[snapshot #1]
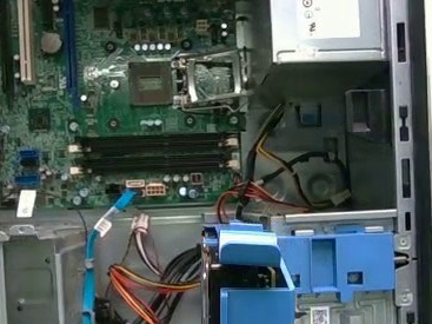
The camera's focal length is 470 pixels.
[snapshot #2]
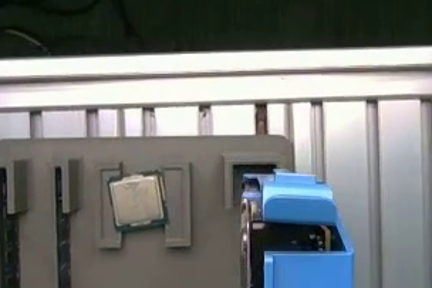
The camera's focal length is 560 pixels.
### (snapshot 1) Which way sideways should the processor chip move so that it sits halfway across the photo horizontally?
right

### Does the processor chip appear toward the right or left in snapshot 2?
left

